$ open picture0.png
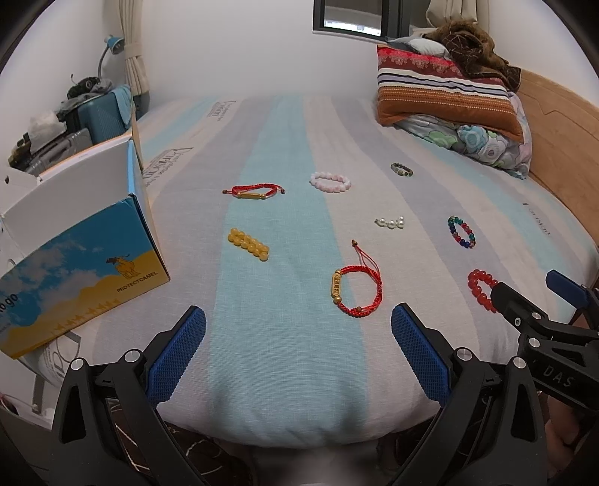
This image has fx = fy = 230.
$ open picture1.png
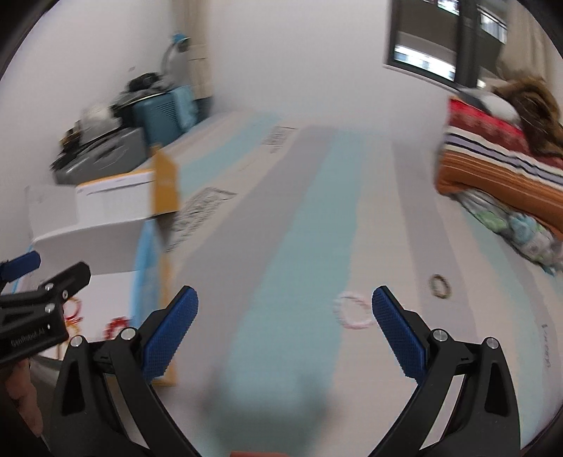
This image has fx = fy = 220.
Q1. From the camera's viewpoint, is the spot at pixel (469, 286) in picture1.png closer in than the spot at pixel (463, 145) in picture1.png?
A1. Yes.

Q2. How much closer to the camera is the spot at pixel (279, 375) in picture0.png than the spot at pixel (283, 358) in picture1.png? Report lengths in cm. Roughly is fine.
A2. 9 centimeters.

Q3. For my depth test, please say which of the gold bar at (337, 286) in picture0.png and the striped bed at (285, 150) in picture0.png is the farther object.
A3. The striped bed.

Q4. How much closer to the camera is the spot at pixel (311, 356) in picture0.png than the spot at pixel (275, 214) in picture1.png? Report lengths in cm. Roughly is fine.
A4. 33 centimeters.

